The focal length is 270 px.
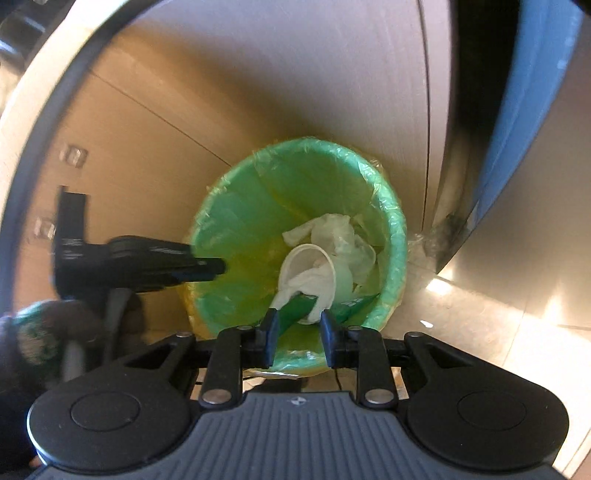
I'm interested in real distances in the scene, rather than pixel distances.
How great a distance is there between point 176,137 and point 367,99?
33.0cm

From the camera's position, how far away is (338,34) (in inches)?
6.83

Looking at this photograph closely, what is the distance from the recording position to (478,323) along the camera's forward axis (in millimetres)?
597

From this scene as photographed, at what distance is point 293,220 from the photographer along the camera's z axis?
52.1 centimetres

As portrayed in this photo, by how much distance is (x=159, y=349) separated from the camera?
0.077 meters

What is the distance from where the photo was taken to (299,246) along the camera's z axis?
49.4 cm

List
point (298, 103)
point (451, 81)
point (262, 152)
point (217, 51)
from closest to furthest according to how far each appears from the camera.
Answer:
point (451, 81), point (217, 51), point (298, 103), point (262, 152)

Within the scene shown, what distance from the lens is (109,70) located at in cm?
25.8

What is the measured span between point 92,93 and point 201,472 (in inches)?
17.15

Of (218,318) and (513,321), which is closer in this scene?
(218,318)

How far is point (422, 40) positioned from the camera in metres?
0.143

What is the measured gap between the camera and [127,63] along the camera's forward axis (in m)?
0.275

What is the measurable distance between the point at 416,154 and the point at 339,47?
180mm

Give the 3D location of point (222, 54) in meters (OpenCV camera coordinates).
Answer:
(-0.088, -0.228, 0.250)

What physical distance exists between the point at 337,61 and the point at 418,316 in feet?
2.109

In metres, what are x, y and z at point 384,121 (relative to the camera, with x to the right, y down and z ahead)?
(0.099, -0.150, 0.281)

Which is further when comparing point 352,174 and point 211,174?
point 211,174

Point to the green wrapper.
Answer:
[299,305]
